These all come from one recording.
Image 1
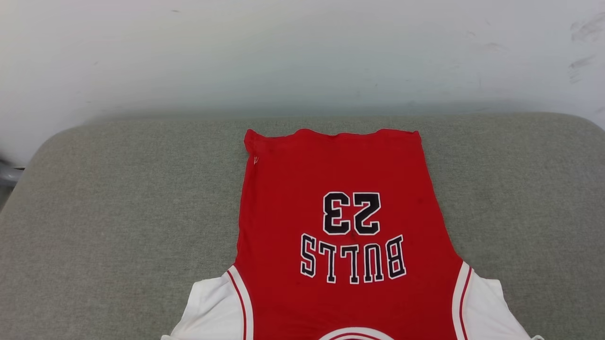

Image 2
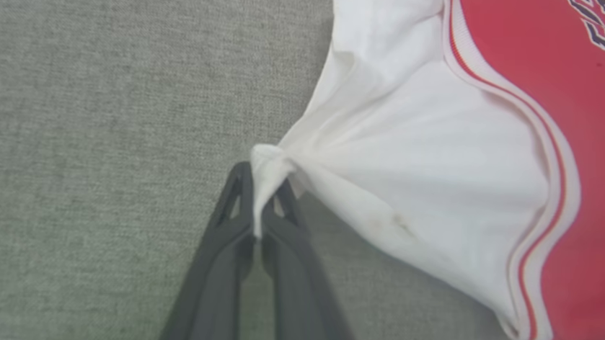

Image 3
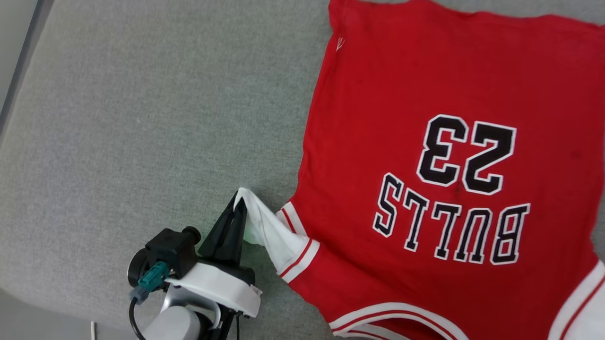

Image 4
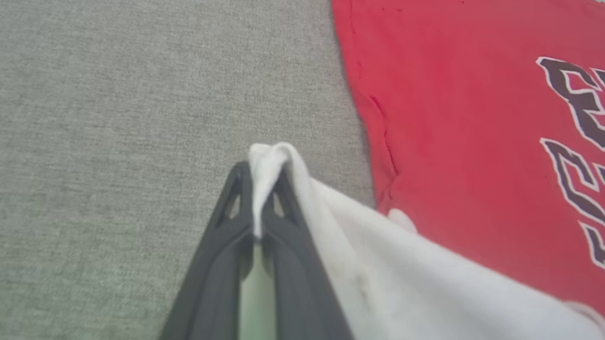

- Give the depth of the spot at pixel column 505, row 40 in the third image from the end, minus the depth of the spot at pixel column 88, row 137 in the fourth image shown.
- 4.7 cm.
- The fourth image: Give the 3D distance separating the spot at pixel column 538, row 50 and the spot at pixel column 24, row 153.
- ~32.1 cm.
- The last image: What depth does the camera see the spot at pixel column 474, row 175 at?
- ~17.1 cm.
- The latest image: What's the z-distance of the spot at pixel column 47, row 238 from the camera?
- ~11.2 cm.
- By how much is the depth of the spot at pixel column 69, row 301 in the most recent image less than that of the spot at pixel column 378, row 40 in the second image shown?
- 4.1 cm.
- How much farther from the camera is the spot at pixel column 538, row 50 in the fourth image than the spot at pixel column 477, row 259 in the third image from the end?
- 12.5 cm.
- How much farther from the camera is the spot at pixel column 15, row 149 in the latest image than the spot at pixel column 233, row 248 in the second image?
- 5.1 cm.
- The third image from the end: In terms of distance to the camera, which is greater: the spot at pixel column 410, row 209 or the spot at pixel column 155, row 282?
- The spot at pixel column 410, row 209.
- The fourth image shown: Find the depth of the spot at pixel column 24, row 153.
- ~12.3 cm.
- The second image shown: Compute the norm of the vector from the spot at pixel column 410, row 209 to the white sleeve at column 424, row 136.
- ~2.9 cm.
